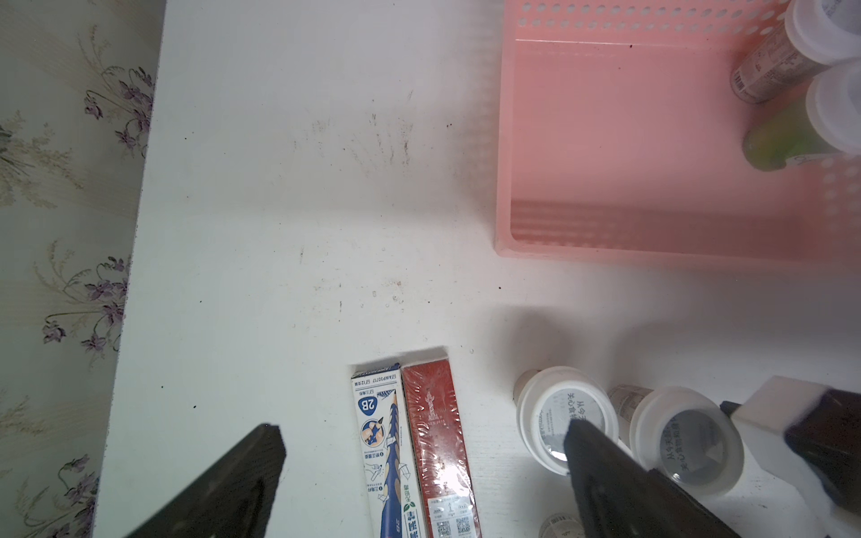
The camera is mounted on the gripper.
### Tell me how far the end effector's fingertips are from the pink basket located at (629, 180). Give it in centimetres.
33.4

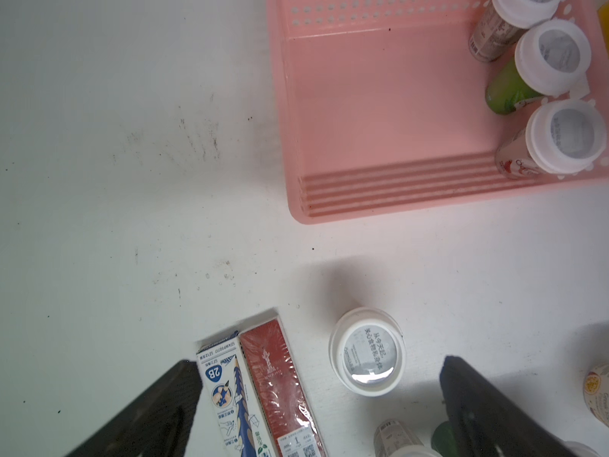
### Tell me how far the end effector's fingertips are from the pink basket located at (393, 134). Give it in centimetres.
29.7

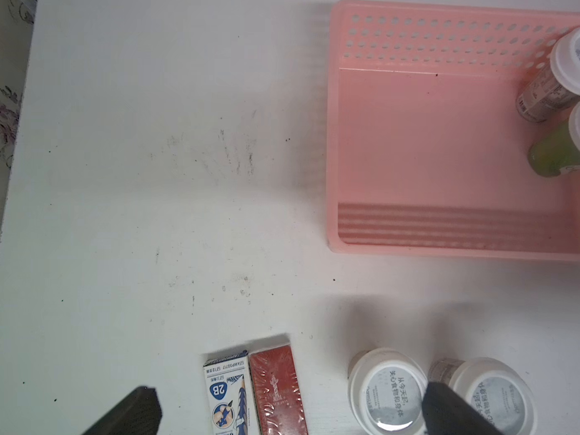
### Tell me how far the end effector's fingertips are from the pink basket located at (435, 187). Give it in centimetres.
32.9

